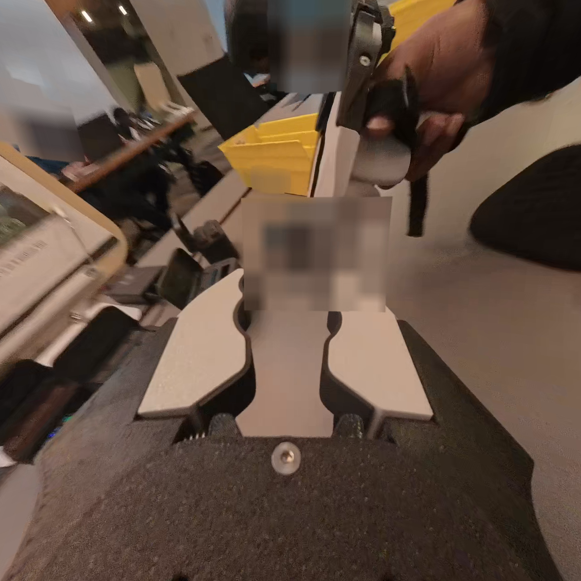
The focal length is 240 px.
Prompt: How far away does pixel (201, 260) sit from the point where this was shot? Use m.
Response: 0.441 m.

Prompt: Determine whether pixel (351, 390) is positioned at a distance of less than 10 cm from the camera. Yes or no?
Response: Yes.

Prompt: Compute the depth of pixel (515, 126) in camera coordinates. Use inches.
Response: 14.3 in.

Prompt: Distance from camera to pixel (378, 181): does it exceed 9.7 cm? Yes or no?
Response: Yes.

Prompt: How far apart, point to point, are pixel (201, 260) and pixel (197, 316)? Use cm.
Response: 37.7 cm.

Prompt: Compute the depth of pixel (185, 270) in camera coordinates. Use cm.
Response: 29.3 cm.

